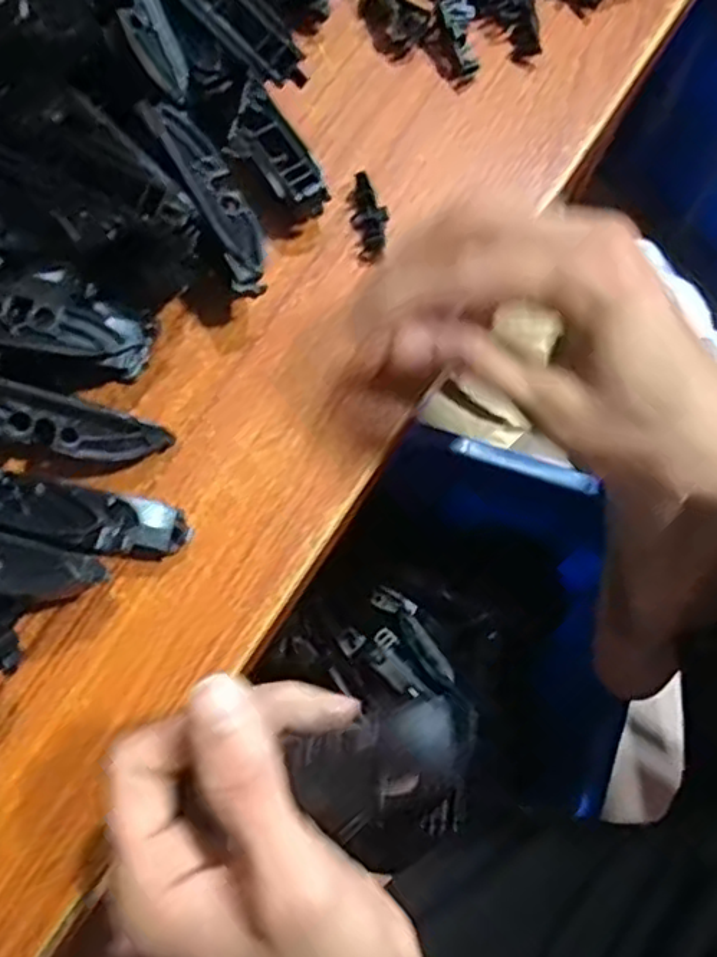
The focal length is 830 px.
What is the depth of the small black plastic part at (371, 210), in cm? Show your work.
Edges: (355, 173), (380, 255)
True size: about 3.3 cm
Size in the image = sqrt((380 - 355)^2 + (255 - 173)^2) = 86 px
Depth = focal length * true size / size in the image = 830 * 3.3 / 86 = 31.8 cm
